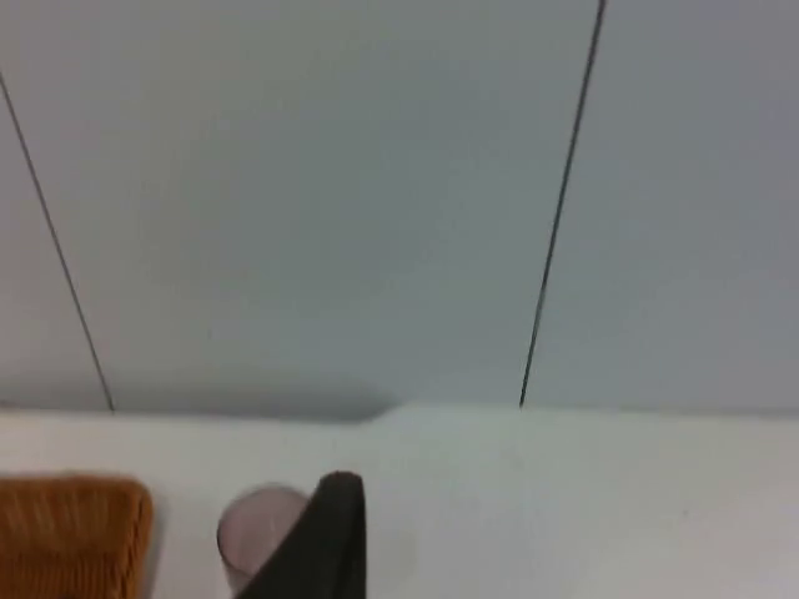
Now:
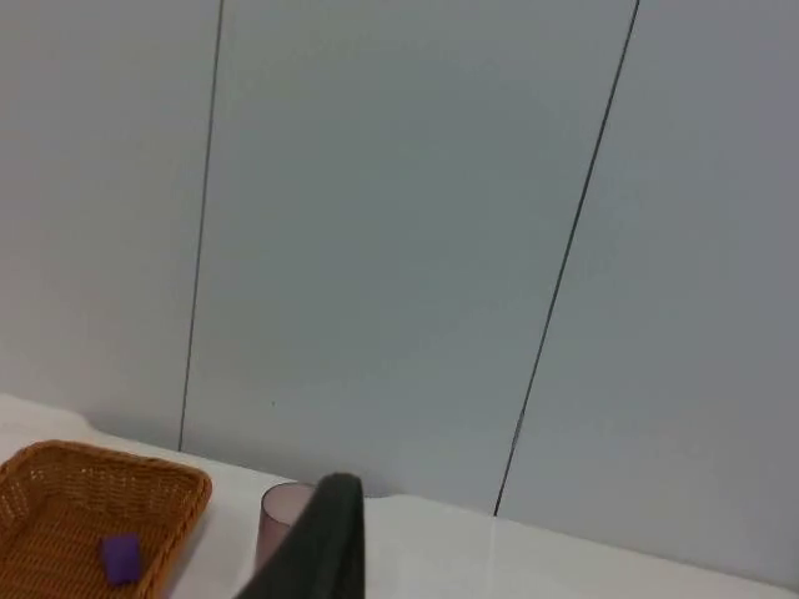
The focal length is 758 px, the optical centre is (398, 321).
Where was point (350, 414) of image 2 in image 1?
[314, 333]
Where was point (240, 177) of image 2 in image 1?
[48, 47]
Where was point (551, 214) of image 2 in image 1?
[553, 13]
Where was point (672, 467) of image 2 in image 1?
[745, 321]
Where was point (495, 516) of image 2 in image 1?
[521, 406]
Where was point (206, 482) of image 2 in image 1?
[143, 497]
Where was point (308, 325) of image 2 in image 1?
[225, 237]
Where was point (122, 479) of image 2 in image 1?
[34, 509]
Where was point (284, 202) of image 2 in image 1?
[129, 73]
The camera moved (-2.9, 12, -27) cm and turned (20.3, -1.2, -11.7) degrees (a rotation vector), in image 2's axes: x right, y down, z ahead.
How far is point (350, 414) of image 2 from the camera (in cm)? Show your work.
In image 1: (314, 333)
Lens distortion: small
Corrected for the turn = (314, 333) rotated by (-20.3, 1.2, 11.7) degrees = (295, 595)
Parallax in y = 595 - 414 = 181 px
Pixels from centre = 595 - 321 = 274 px
Depth = (focal length * move down - pixels from centre * move ahead) / parallax = (758 * 12 - 274 * (-27)) / 181 = (9096 - (-7398)) / 181 = 16494 / 181 = 91.1 cm
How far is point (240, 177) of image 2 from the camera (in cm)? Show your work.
In image 1: (48, 47)
Lens distortion: small
Corrected for the turn = (48, 47) rotated by (-20.3, 1.2, 11.7) degrees = (123, 269)
Parallax in x = 123 - 240 = -117 px
Pixels from centre = 123 - 398 = -275 px
Depth = (focal length * move right - pixels from centre * move ahead) / parallax = (758 * (-2.9) - (-275) * (-27)) / (-117) = (-2198.2 - 7425) / (-117) = -9623.2 / (-117) = 82.2 cm
